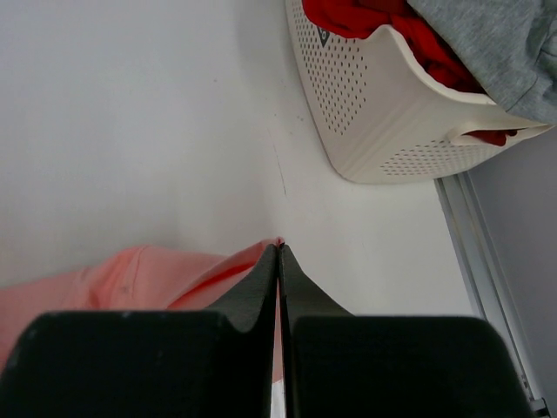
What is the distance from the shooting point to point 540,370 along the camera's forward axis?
0.424 meters

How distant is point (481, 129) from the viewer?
29.2 centimetres

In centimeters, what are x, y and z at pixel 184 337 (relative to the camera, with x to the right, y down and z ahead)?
(-1.0, 1.2, 3.3)

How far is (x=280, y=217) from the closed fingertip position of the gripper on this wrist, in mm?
245

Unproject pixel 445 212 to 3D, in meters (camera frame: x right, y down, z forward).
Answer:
(0.226, 0.001, 0.471)

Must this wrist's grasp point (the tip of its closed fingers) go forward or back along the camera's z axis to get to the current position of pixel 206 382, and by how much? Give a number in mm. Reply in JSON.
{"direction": "back", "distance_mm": 117}

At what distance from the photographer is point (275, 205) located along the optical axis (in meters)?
0.398

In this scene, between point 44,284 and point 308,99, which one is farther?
point 308,99

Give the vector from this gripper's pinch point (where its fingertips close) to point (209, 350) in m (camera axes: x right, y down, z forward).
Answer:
(-0.006, -0.003, -0.116)

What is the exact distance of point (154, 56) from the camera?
0.430 m

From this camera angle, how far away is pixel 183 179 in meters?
0.382

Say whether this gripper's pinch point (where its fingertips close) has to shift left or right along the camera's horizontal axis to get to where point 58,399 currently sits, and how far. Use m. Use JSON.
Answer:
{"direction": "left", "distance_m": 0.018}

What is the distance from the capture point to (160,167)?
1.248ft

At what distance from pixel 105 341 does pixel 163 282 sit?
0.269 meters

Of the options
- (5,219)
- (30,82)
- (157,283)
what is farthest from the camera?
(30,82)

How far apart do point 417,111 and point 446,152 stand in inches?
4.06

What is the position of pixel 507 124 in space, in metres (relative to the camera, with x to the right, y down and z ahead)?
(0.198, -0.077, 0.296)

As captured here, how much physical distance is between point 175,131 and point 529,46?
342 mm

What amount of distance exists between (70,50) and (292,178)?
310 millimetres

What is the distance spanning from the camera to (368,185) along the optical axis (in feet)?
1.433

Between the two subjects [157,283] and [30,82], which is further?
[30,82]

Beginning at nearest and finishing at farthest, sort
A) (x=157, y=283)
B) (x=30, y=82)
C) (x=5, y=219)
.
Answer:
(x=157, y=283) → (x=5, y=219) → (x=30, y=82)

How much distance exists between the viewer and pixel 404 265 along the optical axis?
1.347ft

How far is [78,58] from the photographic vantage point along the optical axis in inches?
15.90

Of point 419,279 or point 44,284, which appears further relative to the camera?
point 419,279

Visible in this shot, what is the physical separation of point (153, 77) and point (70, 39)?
0.356ft

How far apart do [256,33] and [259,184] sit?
0.234 metres
